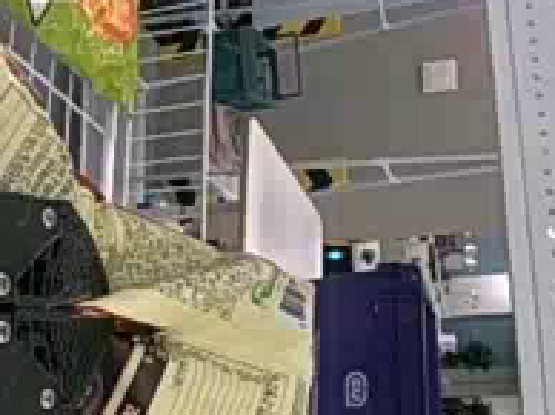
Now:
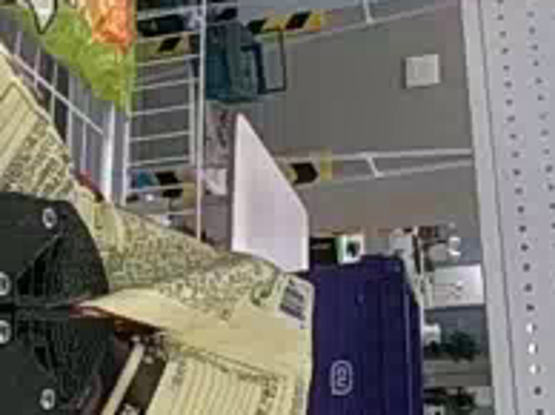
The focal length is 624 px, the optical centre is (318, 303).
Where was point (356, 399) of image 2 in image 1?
[370, 410]
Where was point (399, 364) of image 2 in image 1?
[415, 376]
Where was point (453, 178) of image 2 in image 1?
[473, 184]
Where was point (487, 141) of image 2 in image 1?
[515, 141]
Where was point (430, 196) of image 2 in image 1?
[447, 203]
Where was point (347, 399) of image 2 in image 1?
[361, 411]
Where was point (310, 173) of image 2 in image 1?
[324, 179]
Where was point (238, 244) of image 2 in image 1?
[251, 251]
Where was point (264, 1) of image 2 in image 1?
[277, 5]
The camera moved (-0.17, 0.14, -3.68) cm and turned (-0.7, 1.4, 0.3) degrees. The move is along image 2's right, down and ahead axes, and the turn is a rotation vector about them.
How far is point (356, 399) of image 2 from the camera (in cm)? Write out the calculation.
Same point in image 1: (370, 410)
Lens distortion: small
Without the rotation = (370, 410) rotated by (0.7, -1.4, -0.3) degrees = (355, 402)
Disparity in y = 402 - 399 = 3 px, too small to triangulate
Depth by eye: about 131.0 cm
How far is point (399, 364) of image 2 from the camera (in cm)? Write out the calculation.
Same point in image 1: (415, 376)
Lens distortion: small
Without the rotation = (415, 376) rotated by (0.7, -1.4, -0.3) degrees = (400, 368)
Disparity in y = 368 - 364 = 4 px, too small to triangulate
Depth by eye: about 129.9 cm
